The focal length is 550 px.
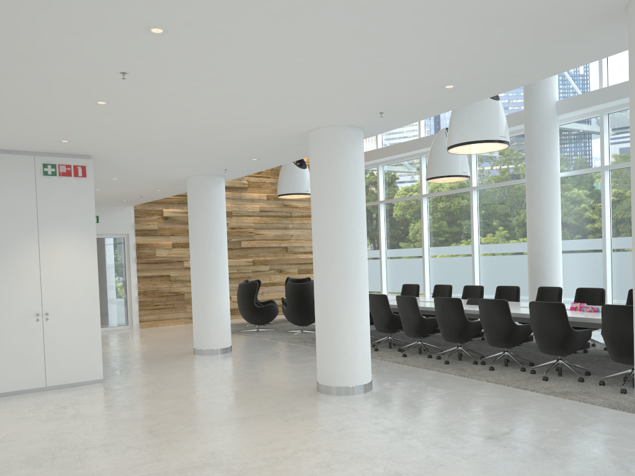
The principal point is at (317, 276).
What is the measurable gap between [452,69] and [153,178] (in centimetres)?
649

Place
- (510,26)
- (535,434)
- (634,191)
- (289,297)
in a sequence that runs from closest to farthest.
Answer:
(634,191), (510,26), (535,434), (289,297)

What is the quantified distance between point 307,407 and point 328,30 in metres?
3.78

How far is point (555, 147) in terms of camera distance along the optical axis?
1098 centimetres

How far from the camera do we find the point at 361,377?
6410 millimetres

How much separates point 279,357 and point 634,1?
22.7 feet

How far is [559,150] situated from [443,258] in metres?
4.12

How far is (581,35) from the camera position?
390 centimetres

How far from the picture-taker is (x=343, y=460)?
4.30 m

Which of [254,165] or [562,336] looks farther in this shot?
[254,165]

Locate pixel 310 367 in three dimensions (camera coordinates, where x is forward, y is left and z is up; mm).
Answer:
(8100, 96, -1343)

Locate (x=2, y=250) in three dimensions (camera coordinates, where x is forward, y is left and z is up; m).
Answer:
(6.88, 3.95, 0.32)

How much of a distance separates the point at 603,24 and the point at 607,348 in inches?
149

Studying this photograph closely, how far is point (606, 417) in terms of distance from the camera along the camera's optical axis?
17.0 feet

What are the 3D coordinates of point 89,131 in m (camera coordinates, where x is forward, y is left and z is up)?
(6.14, 2.54, 1.61)

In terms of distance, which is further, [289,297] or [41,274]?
[289,297]

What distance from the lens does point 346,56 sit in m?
4.14

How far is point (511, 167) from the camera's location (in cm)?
1256

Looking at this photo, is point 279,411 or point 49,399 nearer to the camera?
point 279,411

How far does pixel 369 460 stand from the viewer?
4.29 meters

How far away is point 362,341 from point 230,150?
318 cm

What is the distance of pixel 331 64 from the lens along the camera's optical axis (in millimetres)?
4289

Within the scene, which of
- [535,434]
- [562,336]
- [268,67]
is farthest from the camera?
[562,336]
